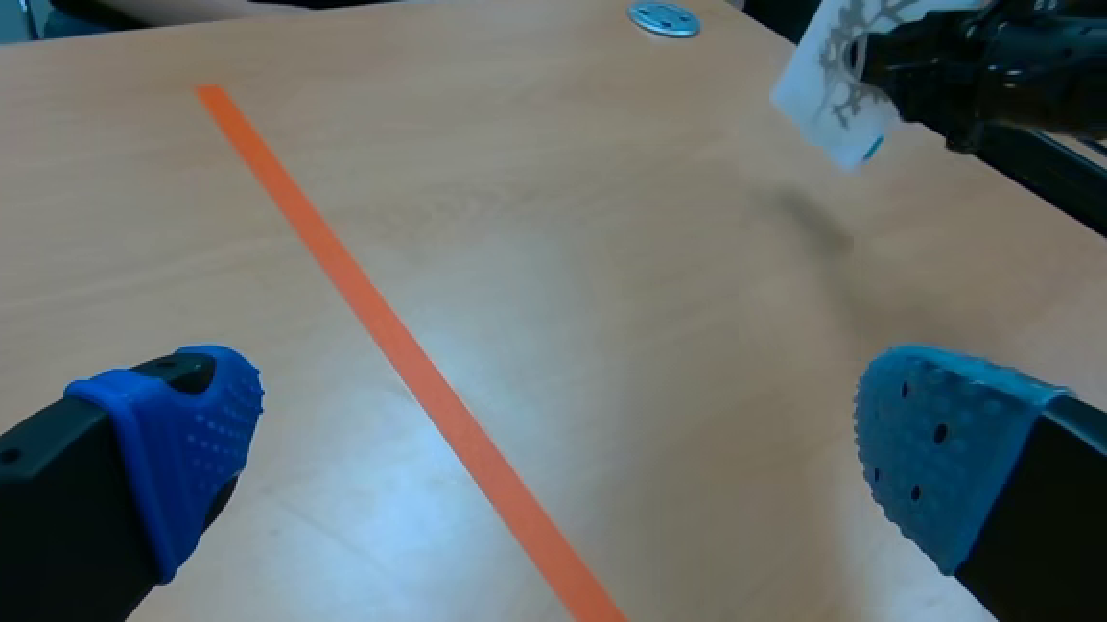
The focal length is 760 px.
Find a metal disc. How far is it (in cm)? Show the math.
Location: (660, 18)
Edge pixels: (628, 9), (701, 28)
Apparent size = sqrt((701 - 628)^2 + (28 - 9)^2) = 75 px
True size: about 7.3 cm
Distance = focal length * true size / apparent size = 760 * 7.3 / 75 = 74.0 cm
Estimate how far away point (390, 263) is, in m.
0.44
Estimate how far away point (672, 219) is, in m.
0.52
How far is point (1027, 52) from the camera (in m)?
0.36
